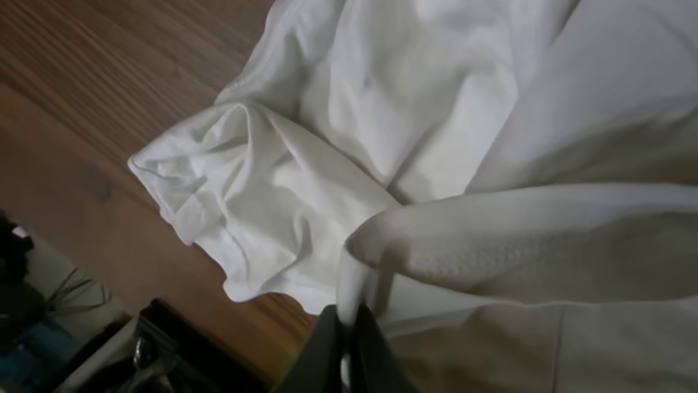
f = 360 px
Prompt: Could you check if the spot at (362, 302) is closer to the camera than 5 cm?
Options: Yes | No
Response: No

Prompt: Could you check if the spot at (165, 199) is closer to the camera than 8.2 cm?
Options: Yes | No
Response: No

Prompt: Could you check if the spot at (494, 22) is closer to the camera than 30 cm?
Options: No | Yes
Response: Yes

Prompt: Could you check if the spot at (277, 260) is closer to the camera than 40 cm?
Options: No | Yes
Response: Yes

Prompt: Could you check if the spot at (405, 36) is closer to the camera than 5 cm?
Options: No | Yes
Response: No

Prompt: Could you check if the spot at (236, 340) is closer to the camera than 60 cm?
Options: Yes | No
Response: Yes

